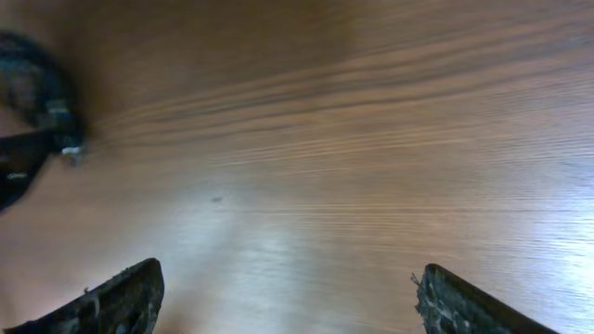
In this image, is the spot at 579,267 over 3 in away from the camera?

yes

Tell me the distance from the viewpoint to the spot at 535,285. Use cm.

approx. 18.0 cm

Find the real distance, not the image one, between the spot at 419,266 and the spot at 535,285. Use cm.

approx. 6.5 cm

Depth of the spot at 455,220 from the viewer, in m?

approx. 0.187 m

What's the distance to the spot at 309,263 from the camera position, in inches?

approx. 9.9 in

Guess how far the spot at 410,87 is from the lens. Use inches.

approx. 6.7 in

